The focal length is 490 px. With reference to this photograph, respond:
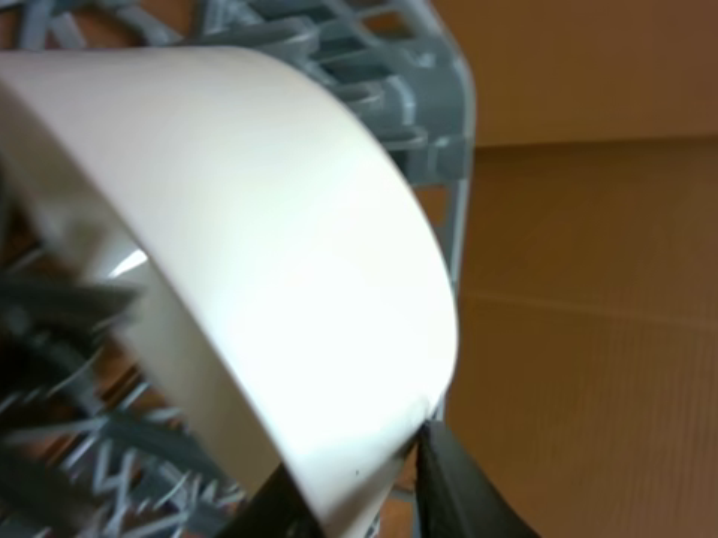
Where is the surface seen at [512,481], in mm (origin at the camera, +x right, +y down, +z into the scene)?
(168, 233, 524)

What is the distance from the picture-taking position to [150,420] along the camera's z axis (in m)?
0.21

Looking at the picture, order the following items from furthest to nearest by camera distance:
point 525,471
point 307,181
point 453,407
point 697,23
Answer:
point 453,407
point 525,471
point 697,23
point 307,181

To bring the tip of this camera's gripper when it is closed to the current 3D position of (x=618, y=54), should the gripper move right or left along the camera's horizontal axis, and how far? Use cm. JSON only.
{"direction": "right", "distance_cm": 19.3}

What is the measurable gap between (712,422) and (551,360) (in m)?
0.15

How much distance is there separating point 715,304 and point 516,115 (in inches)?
10.34

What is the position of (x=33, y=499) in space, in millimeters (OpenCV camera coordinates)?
(-90, 64, 137)

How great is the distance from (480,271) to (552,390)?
0.15 meters

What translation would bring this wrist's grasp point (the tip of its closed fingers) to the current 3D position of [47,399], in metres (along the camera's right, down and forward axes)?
(-0.121, 0.015, 0.091)

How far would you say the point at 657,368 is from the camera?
468mm

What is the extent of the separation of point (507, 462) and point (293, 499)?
53.0 cm

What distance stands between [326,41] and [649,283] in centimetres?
39.9

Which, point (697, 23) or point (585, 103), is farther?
point (585, 103)

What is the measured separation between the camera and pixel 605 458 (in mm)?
482

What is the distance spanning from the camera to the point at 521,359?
53.6 centimetres

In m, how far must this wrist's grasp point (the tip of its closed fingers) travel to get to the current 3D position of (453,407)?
0.50

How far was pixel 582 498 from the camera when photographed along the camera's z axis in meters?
0.49

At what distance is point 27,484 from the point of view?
0.455ft

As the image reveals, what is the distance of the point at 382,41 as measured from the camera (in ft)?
0.91

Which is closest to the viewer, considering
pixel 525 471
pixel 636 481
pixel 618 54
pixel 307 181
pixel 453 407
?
pixel 307 181

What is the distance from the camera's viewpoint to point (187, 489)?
233mm

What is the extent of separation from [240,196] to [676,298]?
51.6 cm

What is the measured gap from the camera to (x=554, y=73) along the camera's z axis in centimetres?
39.6

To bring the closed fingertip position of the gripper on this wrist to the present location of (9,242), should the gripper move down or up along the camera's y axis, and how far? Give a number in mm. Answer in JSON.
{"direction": "up", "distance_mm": 43}

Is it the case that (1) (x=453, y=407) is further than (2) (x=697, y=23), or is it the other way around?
(1) (x=453, y=407)

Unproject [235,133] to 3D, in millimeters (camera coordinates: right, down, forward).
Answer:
(-19, -21, 76)

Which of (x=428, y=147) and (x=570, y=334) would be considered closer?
(x=428, y=147)
